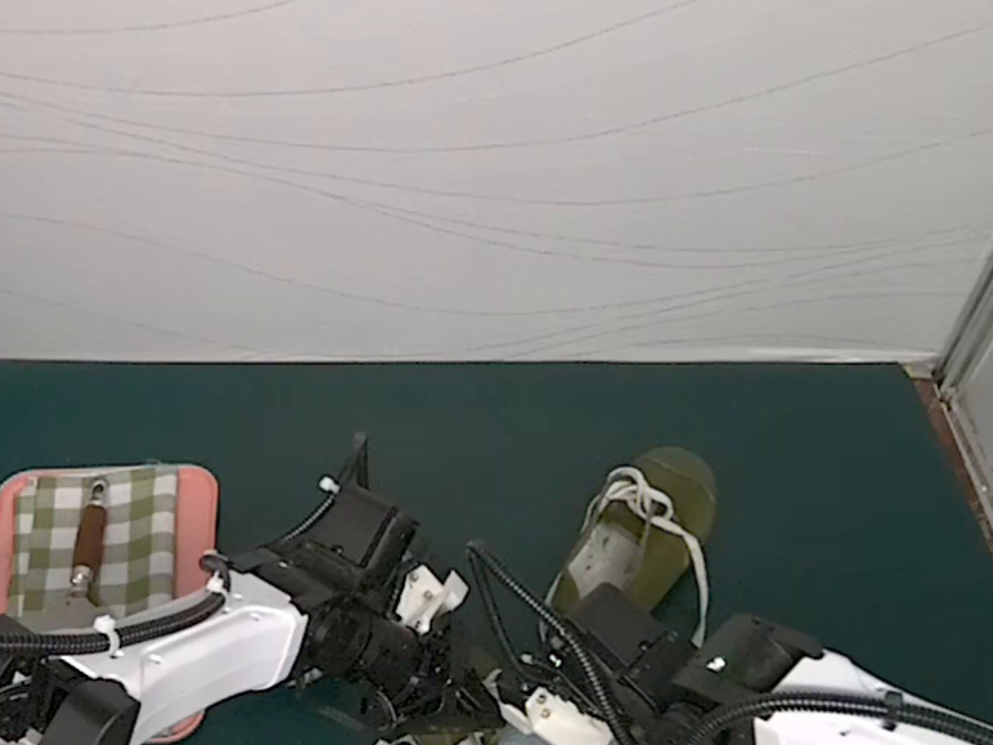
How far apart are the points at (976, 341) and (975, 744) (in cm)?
83.0
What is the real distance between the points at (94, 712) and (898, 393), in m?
1.054
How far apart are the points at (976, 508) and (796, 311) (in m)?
0.271
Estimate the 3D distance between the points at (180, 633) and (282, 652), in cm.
8.9
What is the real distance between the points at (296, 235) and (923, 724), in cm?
78.6
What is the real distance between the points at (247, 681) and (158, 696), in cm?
10.2
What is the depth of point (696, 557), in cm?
104.1
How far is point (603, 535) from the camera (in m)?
1.063
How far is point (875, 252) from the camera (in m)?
1.172
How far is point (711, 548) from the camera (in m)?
1.072
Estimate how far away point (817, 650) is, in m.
0.596
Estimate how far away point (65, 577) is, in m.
1.040
